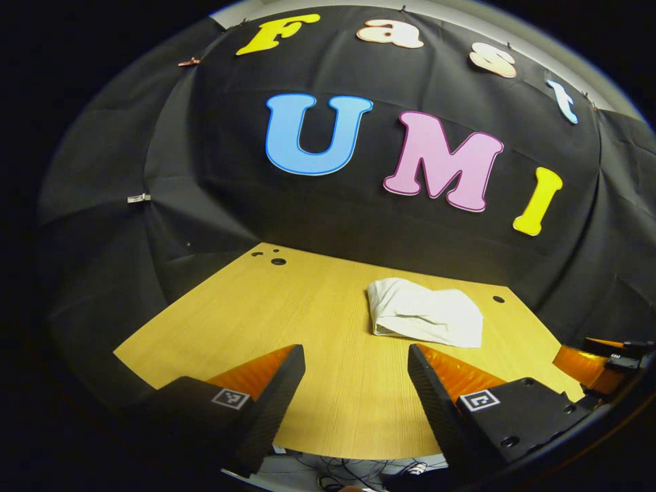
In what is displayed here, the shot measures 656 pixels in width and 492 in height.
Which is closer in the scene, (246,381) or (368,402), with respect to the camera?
(246,381)

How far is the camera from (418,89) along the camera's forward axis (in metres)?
0.468

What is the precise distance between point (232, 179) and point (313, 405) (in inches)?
31.81

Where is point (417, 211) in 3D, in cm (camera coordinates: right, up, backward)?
(28.6, 12.9, -65.3)

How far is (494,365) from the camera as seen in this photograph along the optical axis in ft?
1.120

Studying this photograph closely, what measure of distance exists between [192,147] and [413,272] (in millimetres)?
1052

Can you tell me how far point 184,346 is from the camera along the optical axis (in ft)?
1.110

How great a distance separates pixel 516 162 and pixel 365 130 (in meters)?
0.531

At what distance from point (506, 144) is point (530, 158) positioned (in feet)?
0.410

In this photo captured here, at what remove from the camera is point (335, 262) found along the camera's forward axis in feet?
2.737

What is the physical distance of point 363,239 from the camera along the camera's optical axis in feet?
2.512

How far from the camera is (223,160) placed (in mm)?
694

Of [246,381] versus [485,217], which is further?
[485,217]

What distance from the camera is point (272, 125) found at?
1.961 ft

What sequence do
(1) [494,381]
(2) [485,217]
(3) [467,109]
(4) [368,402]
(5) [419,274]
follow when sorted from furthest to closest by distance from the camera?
(5) [419,274], (2) [485,217], (3) [467,109], (4) [368,402], (1) [494,381]

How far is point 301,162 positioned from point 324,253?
1.328 feet

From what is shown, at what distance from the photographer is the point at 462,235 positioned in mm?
653

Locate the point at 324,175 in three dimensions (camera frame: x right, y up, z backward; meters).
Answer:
(-0.017, 0.251, -0.661)

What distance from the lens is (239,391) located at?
0.267 feet

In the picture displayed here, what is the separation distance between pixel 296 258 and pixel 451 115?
792mm

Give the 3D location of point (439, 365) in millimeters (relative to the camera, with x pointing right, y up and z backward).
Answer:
(65, -84, -102)

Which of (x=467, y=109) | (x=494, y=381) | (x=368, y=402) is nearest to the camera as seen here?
(x=494, y=381)

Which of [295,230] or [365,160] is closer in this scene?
[365,160]
